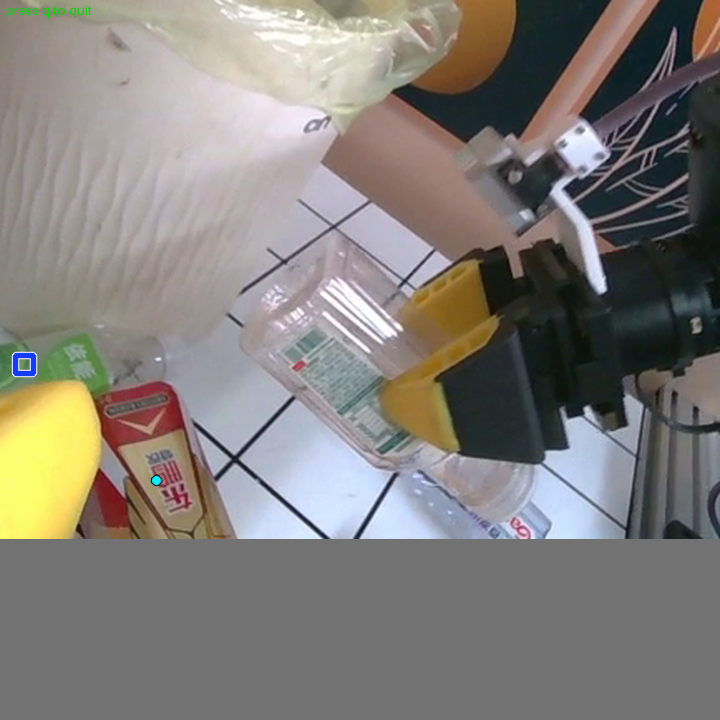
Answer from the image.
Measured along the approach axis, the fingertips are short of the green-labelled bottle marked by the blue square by 0.221 meters.
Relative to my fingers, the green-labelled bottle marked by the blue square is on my left.
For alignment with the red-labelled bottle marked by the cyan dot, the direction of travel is left.
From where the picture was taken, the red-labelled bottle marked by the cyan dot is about 0.356 meters away.
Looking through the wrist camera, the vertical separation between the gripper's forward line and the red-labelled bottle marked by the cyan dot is 0.235 meters down.
